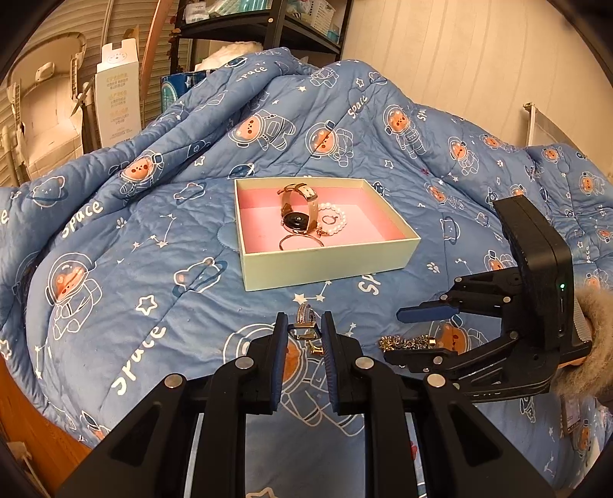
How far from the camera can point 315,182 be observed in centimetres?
32.7

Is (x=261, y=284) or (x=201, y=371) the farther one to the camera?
(x=261, y=284)

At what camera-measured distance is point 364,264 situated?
249 mm

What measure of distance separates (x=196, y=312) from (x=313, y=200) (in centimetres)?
18.0

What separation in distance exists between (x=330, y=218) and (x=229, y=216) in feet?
0.47

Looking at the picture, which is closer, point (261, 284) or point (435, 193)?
point (261, 284)

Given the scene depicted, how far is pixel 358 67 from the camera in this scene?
0.39m

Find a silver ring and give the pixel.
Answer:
(305, 315)

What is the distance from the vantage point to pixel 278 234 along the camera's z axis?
0.29 m

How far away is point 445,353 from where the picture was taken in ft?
0.45

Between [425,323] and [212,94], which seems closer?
[425,323]

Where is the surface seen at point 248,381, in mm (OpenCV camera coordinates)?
(-20, 43, 73)

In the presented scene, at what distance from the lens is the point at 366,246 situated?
0.746 ft

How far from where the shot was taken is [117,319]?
157 millimetres

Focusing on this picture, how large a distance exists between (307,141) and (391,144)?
0.663ft

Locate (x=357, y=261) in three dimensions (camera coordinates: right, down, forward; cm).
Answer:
(5.3, 0.4, 24.0)

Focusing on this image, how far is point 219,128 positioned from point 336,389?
1.424ft

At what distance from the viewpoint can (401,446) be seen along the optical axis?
0.04 m
